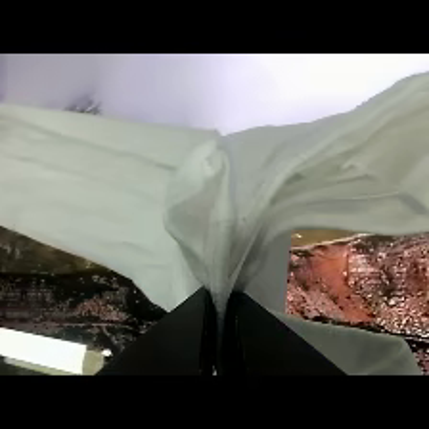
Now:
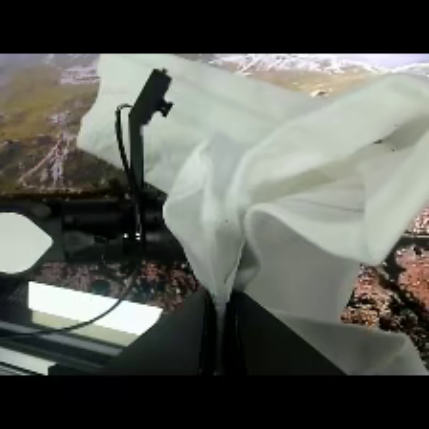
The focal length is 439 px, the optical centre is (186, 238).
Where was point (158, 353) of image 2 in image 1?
on the gripper
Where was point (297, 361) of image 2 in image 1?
on the gripper
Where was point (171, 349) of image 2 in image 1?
on the gripper
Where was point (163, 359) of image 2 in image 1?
on the gripper
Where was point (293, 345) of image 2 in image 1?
on the gripper
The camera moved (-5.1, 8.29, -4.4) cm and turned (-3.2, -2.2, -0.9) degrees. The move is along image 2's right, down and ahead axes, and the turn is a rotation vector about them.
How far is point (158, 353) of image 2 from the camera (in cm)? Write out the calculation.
Same point in image 1: it moves with the camera, so can't triangulate
Depth by eye ~ 11.2 cm
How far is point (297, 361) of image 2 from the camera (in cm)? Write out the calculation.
Same point in image 1: it moves with the camera, so can't triangulate
Depth by eye ~ 10.8 cm
